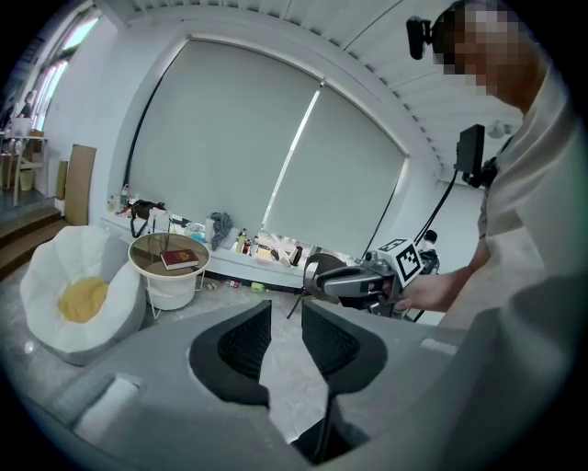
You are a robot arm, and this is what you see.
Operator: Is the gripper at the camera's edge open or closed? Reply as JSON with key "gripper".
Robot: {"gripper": "open"}
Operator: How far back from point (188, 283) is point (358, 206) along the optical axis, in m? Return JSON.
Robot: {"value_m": 0.94}
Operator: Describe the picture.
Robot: A fisheye view past black gripper fingers shows a person holding a handheld device with a square black-and-white marker, in a bright room with covered windows, a white padded chair and a small round table.
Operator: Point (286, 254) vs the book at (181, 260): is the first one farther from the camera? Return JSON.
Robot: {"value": true}
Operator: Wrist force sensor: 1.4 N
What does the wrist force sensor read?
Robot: The wrist force sensor reads 1.4 N.
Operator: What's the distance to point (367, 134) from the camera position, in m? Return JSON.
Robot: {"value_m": 1.52}
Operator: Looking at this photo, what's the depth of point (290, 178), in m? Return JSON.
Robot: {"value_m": 1.47}
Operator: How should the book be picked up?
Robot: Grip it firmly by its edges.
